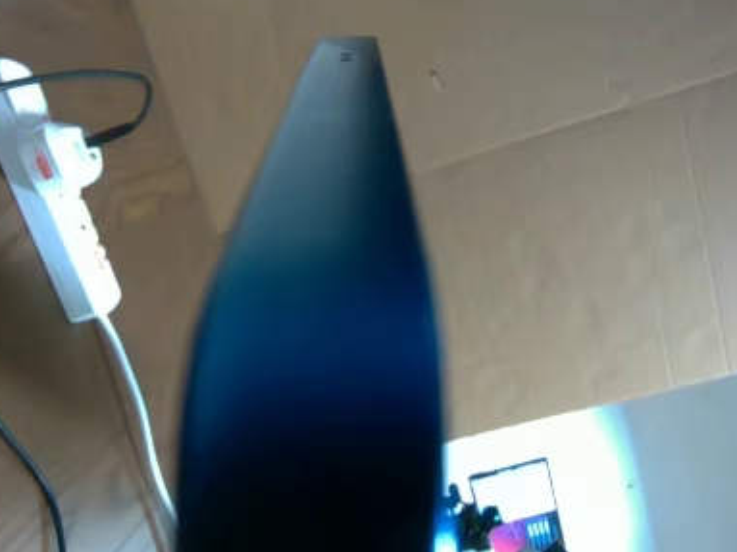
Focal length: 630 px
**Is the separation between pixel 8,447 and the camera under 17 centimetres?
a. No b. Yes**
a. No

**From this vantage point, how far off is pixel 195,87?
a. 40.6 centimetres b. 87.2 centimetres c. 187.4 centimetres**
b. 87.2 centimetres

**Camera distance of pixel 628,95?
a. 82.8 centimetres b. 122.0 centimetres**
a. 82.8 centimetres

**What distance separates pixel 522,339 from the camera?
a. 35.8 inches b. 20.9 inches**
a. 35.8 inches

